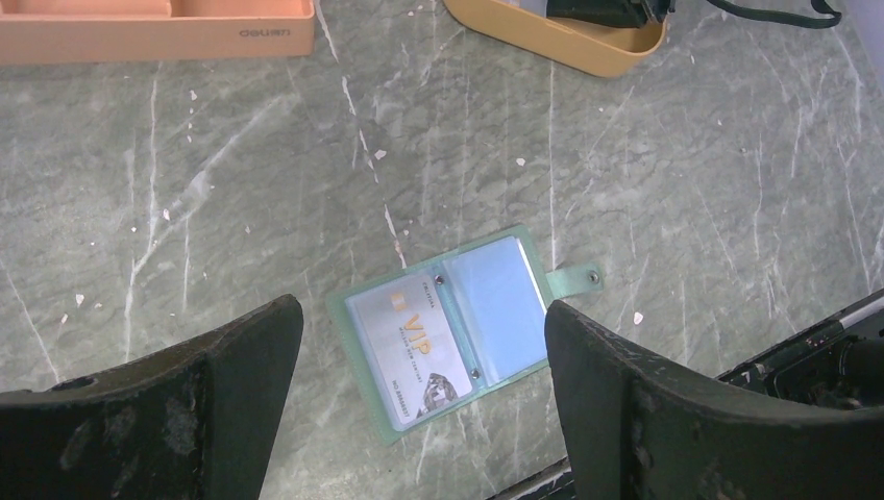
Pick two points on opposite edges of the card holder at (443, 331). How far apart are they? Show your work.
True size ≈ 10.2 cm
Edges: (447, 252), (506, 384)
Size in pixels = √((506 − 447)² + (384 − 252)²) = 145 px
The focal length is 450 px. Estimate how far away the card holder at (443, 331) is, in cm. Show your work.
Distance = focal length × true size ÷ size in pixels = 450 × 10.2 ÷ 145 = 31.7 cm
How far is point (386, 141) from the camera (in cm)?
33.1
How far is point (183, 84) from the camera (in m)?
0.30
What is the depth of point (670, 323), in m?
0.38
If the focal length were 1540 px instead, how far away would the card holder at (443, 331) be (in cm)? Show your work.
Distance = focal length × true size ÷ size in pixels = 1540 × 10.2 ÷ 145 = 108.3 cm
